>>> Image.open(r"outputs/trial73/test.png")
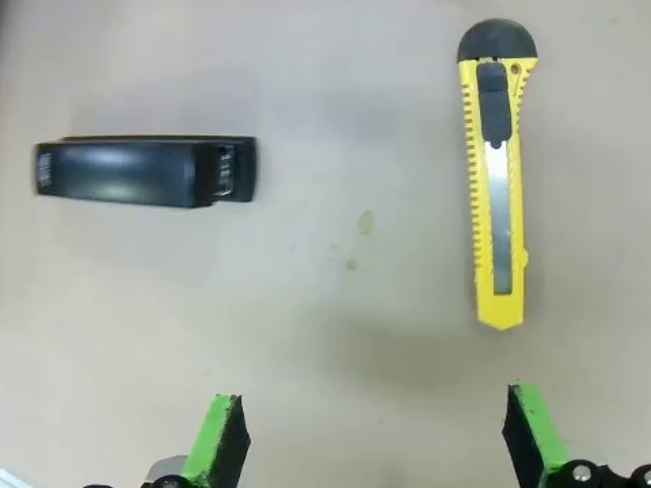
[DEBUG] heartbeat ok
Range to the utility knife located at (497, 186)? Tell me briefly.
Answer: 21.6 centimeters.
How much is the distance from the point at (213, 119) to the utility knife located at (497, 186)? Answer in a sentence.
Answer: It's about 14.4 centimeters.
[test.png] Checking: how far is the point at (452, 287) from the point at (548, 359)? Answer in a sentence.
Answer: I get 6.7 centimeters.
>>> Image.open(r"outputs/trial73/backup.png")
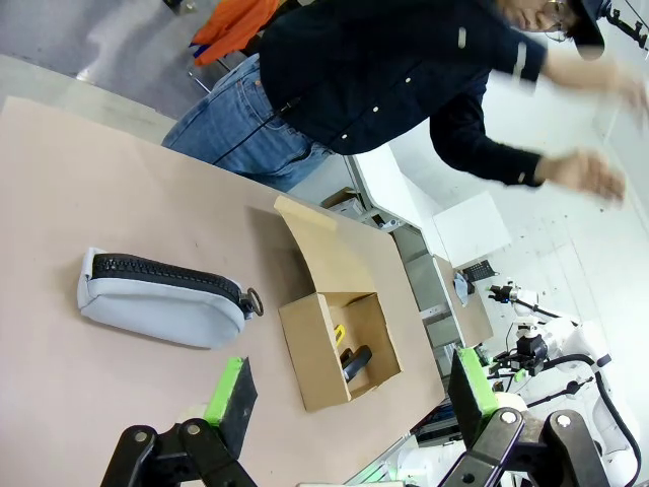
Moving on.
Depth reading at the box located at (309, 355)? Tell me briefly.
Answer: 58.1 centimeters or so.
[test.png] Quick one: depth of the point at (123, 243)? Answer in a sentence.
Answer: It's about 26.4 centimeters away.
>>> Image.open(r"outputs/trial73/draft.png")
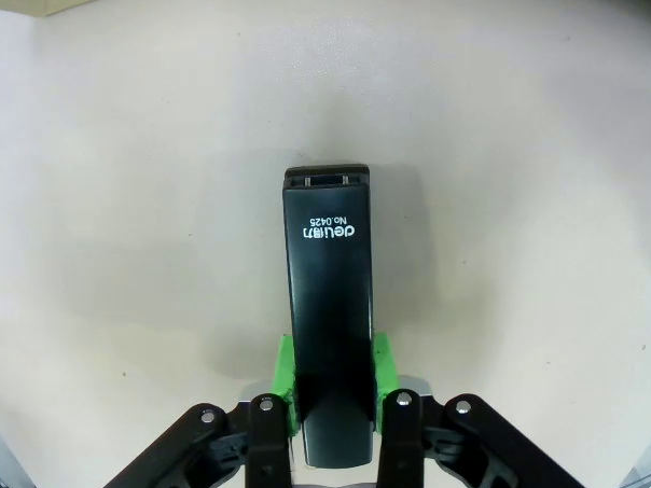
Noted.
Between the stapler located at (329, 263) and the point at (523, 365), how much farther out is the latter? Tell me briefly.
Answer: Close to 7.3 centimeters.
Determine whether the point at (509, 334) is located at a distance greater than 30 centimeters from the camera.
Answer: No.
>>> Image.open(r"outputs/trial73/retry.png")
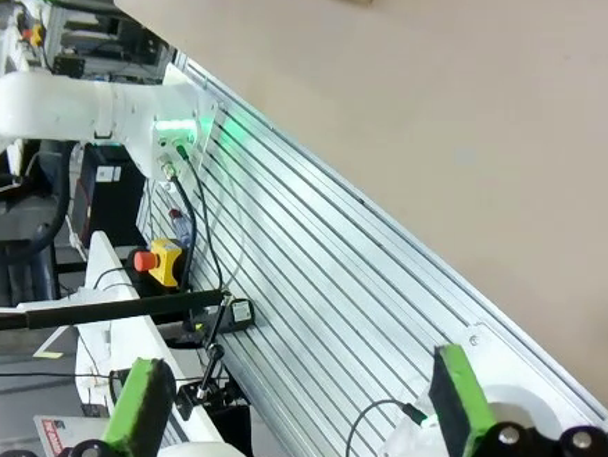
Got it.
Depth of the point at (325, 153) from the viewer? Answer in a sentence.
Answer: The point at (325, 153) sits about 48.1 centimeters away.
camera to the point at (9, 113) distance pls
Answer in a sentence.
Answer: The depth is 65.7 centimeters.
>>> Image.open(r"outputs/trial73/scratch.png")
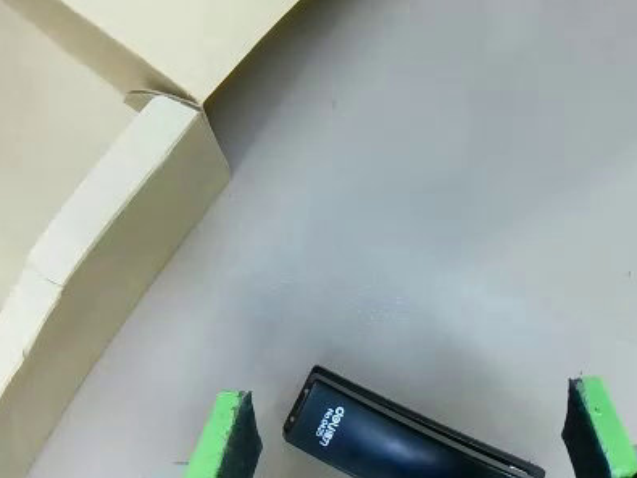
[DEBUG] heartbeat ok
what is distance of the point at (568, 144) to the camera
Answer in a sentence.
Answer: That's 26.8 centimeters.
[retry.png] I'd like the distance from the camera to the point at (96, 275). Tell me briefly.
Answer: Around 112.6 centimeters.
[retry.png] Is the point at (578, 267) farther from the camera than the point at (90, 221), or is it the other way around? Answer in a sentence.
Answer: My answer is the point at (90, 221).
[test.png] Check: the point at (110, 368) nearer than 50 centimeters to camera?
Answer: Yes.
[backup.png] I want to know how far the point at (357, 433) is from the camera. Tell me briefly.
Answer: Approximately 65.0 centimeters.
